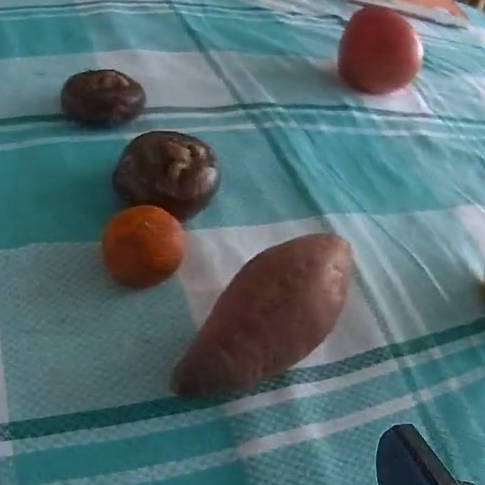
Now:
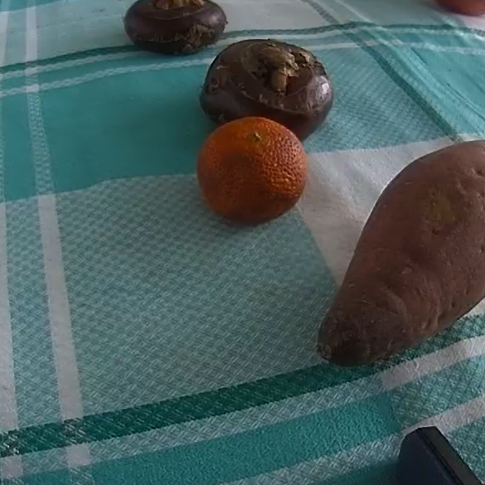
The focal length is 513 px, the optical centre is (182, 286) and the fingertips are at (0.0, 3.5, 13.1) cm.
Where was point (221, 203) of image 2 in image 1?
[117, 272]
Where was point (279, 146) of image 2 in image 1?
[163, 232]
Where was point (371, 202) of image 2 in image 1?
[231, 276]
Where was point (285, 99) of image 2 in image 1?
[177, 187]
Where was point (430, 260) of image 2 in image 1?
[256, 330]
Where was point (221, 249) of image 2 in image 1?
[115, 305]
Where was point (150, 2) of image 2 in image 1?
[83, 80]
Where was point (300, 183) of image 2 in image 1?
[178, 259]
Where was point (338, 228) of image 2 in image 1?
[206, 293]
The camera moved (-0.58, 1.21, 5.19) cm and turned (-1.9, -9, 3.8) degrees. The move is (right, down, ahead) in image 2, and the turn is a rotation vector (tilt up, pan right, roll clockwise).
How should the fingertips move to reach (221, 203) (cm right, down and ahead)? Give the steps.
In image 1: (117, 272)
Lens distortion: small
Without the rotation = (117, 272) rotated by (1.9, 9, -3.8) degrees = (197, 257)
Parallax in y = 257 − 203 = 54 px
Pixels from centre = 257 − 286 = -29 px
Depth = (focal length × move down − pixels from centre × move ahead) / parallax = (513 × 1.21 − (-29) × 5.19) / 54 = (620.73 − (-150.51)) / 54 = 771.24 / 54 = 14.3 cm
Right of the camera = (x − centre x) × depth / focal length = (221 − 182) × 14.3 / 513 = 1.1 cm
Down from the camera = (y − centre y) × depth / focal length = (203 − 286) × 14.3 / 513 = -2.3 cm
Offset = (right, down, depth) − fingertips = (1.1, -2.3, 14.3) − (0.0, 3.5, 13.1) = (1.1, -5.8, 1.2) cm
Between the fingers? no
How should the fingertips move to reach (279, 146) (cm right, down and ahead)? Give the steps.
In image 1: (163, 232)
Lens distortion: too large to triangulate
Estimated depth ≈ 13.8 cm
Right of the camera ≈ 2.7 cm
Down from the camera ≈ -3.9 cm
Offset = (right, down, depth) − fingertips = (2.7, -3.9, 13.8) − (0.0, 3.5, 13.1) = (2.7, -7.4, 0.7) cm
Between the fingers? no
